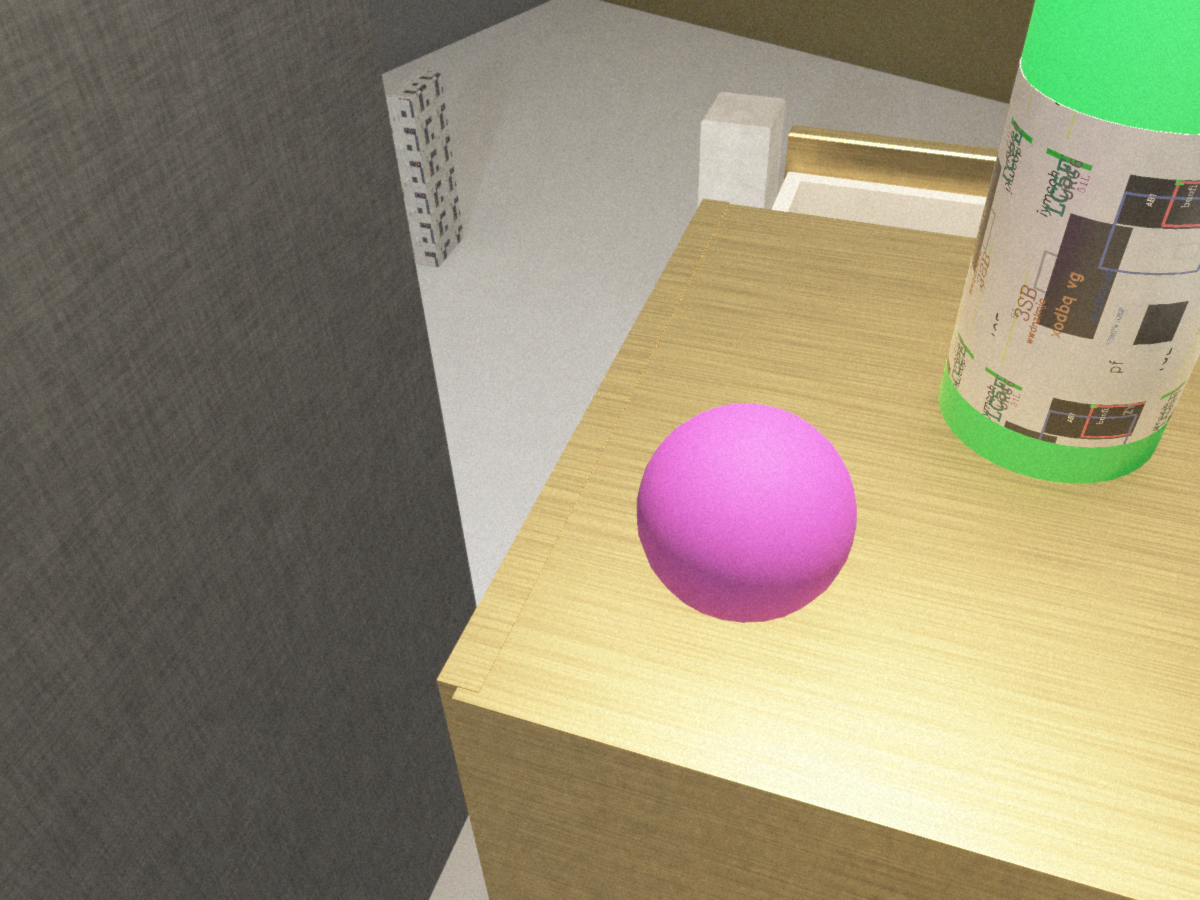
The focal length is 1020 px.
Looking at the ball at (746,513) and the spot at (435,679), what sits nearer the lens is the ball at (746,513).
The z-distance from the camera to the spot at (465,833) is one thousand five hundred fifty-one millimetres.
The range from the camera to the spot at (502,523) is two thousand thirty-two millimetres.
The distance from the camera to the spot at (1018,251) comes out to two hundred seventy-six millimetres.
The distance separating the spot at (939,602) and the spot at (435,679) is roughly one thousand one hundred twenty-six millimetres.
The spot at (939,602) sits two hundred seventy-eight millimetres from the camera.
